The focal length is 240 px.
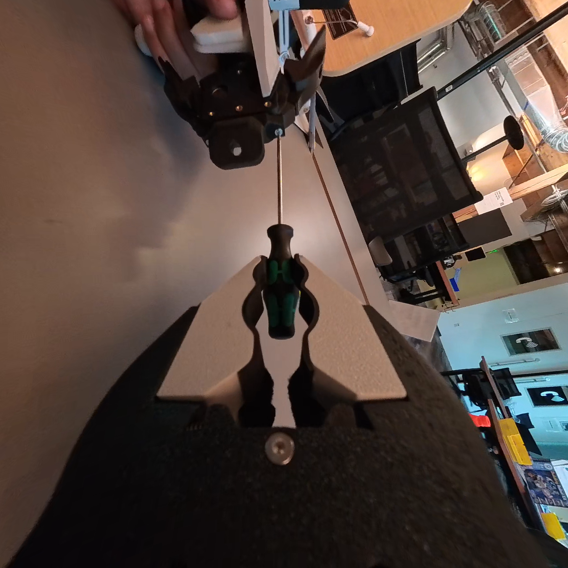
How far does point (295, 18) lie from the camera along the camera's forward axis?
13.99 inches

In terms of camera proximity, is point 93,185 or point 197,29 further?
point 197,29

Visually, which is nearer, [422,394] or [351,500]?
[351,500]

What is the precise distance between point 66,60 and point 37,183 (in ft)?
0.348

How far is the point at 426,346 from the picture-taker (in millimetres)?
4459

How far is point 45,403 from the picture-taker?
101mm

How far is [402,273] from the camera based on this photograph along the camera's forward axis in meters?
2.054

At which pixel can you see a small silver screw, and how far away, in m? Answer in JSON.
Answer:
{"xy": [278, 132], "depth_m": 0.171}

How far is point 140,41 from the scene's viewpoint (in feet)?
0.694

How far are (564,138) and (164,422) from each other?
5.827 metres

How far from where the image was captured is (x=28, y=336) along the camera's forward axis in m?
0.104

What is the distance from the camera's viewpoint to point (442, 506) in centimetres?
4.2

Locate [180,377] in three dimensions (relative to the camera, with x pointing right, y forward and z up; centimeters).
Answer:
(-3.0, 6.8, -2.7)

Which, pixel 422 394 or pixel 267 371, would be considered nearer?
pixel 422 394

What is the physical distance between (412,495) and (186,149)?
26.9cm

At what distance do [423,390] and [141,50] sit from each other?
1.105ft

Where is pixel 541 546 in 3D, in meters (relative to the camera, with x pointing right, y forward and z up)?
(1.549, 1.435, -1.583)

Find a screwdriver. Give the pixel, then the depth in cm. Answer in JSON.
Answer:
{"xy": [280, 295], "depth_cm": 13.0}

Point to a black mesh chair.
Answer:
(399, 172)

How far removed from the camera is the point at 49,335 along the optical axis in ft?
0.360
